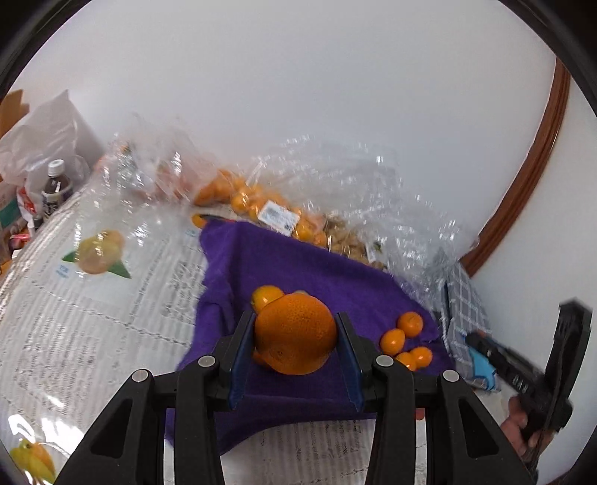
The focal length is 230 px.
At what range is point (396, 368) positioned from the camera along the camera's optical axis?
71mm

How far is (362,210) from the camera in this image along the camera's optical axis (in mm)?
397

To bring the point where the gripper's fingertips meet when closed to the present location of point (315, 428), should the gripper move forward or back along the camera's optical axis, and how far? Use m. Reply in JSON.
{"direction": "forward", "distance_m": 0.034}

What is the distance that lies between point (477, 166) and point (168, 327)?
71.7cm

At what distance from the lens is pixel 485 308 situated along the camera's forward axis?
0.528m

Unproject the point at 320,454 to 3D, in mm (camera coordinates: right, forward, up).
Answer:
(21, 144, -170)

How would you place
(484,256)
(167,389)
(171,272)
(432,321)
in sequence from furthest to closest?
(484,256), (432,321), (171,272), (167,389)

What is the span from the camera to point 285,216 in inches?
14.02

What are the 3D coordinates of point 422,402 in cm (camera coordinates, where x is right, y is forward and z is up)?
(4.6, 6.2, -5.2)

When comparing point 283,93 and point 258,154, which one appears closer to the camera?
point 283,93

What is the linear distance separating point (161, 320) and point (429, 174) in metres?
0.571

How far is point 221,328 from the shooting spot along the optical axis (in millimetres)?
169

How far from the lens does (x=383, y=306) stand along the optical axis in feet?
1.124

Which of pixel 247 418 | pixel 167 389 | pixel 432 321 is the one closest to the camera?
pixel 167 389

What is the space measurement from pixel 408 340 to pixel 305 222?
0.806 feet

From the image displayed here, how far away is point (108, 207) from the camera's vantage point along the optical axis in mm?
184

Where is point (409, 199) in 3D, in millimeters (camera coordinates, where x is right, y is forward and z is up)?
(199, 360, 103)

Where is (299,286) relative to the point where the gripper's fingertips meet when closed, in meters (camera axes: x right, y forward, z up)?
(0.005, 0.160, -0.001)

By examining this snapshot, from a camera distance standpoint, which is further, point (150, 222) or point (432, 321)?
point (432, 321)

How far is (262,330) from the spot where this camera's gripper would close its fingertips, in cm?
3.1

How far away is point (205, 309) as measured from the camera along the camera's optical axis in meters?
0.171

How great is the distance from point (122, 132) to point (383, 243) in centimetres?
45.1

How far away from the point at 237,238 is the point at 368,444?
0.268m

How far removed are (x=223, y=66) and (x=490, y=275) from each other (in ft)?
2.902

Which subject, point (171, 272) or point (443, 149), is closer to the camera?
point (171, 272)

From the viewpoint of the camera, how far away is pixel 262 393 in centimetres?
16.6

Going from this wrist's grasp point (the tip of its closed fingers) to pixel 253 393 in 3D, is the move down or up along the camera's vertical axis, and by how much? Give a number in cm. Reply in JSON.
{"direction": "down", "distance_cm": 7.5}
